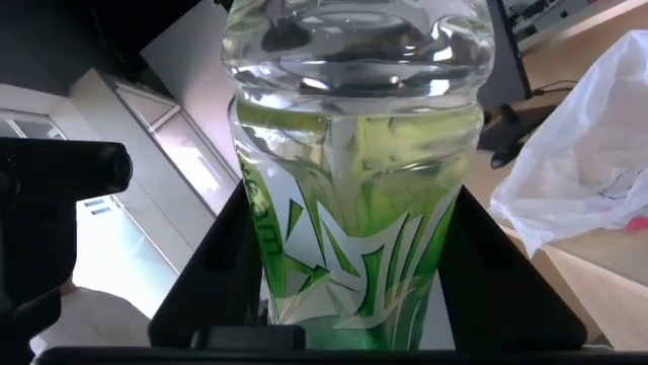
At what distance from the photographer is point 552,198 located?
498 mm

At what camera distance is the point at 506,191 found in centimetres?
50.8

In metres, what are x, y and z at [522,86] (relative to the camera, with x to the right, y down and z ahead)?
(0.470, -0.229, 0.778)

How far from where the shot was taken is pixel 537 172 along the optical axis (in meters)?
0.510

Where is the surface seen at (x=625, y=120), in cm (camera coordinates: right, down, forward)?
(44.3, -9.3, 48.5)

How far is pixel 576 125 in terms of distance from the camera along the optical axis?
50.3cm

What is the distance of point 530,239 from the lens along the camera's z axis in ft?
1.387

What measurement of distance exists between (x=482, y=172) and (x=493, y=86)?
0.728 ft

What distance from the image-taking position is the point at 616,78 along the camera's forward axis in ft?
1.569

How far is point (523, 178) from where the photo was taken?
509 mm

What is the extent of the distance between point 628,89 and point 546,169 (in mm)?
151

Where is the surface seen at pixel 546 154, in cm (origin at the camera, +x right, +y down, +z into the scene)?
(34.3, -4.4, 50.8)

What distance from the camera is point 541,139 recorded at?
1.674ft

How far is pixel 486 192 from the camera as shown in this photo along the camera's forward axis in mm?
743
